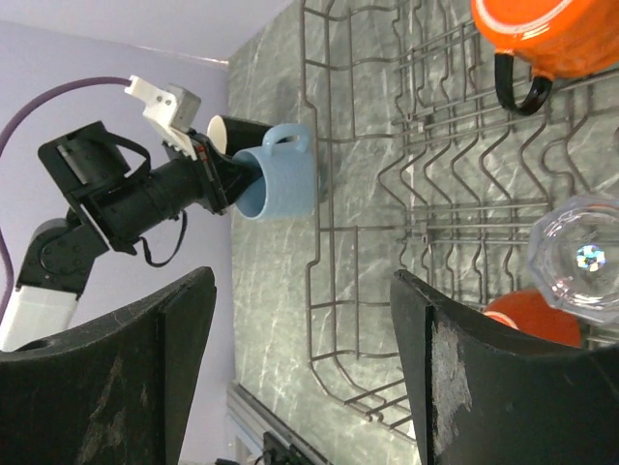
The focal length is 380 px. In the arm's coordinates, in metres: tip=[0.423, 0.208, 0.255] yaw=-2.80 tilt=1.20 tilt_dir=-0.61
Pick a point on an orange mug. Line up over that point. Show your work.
Orange mug: pixel (568, 38)
Where the gripper would land: (577, 249)
Offset right in the picture ≈ 0.026 m, after correcting for the viewing angle (in raw pixels, the point is left of the landing spot)
Offset up in the picture ≈ 0.124 m
Picture right, in the arm's axes = (cos(yaw), sin(yaw)) = (cos(-2.80), sin(-2.80)) = (-0.942, -0.335)
Picture up, in the arm's axes = (-sin(yaw), cos(yaw)) = (0.335, -0.942)
Move = offset right × picture right + offset up × picture up = 0.026 × (-0.942, -0.335) + 0.124 × (0.335, -0.942) = (0.017, -0.126) m
Target = tip + move = (0.423, 0.208) + (0.017, -0.126) = (0.440, 0.082) m
Length of the move = √(0.017² + (-0.126)²) = 0.127 m
Lined up already (within 0.02 m)? 0.127 ≥ 0.02, so no
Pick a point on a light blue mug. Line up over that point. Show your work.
Light blue mug: pixel (284, 193)
Where the gripper would land: (577, 249)
Offset right in the picture ≈ -0.294 m
Offset up in the picture ≈ 0.055 m
Picture right, in the arm's axes = (cos(yaw), sin(yaw)) = (cos(-2.80), sin(-2.80)) = (-0.942, -0.335)
Picture up, in the arm's axes = (-sin(yaw), cos(yaw)) = (0.335, -0.942)
Move = offset right × picture right + offset up × picture up = -0.294 × (-0.942, -0.335) + 0.055 × (0.335, -0.942) = (0.295, 0.047) m
Target = tip + move = (0.423, 0.208) + (0.295, 0.047) = (0.718, 0.255) m
Length of the move = √(0.295² + 0.047²) = 0.299 m
Lined up already (within 0.02 m)? 0.299 ≥ 0.02, so no
